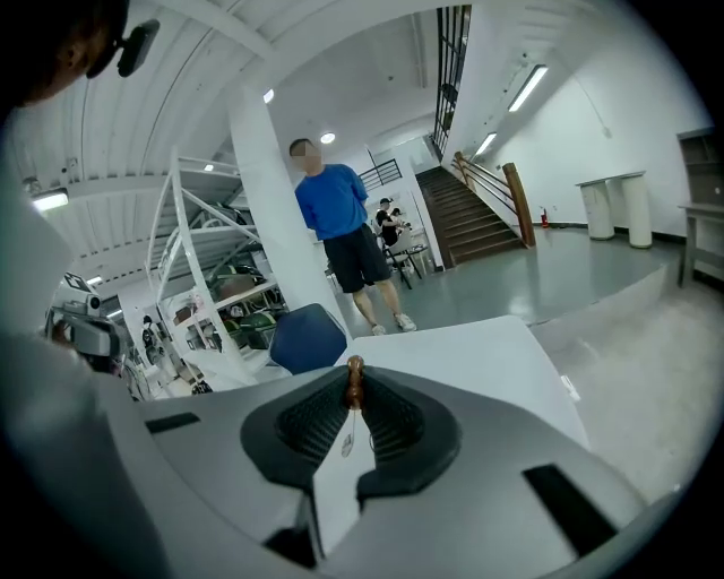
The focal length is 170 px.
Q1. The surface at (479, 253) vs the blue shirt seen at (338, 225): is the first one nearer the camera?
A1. no

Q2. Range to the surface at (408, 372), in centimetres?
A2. Maybe 43.4cm.

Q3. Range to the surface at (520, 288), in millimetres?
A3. Around 1226mm.

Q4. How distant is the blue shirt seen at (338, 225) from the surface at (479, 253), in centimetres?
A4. About 243.2cm apart.

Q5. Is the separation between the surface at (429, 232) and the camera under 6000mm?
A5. yes

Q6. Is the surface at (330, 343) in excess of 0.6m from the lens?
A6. yes

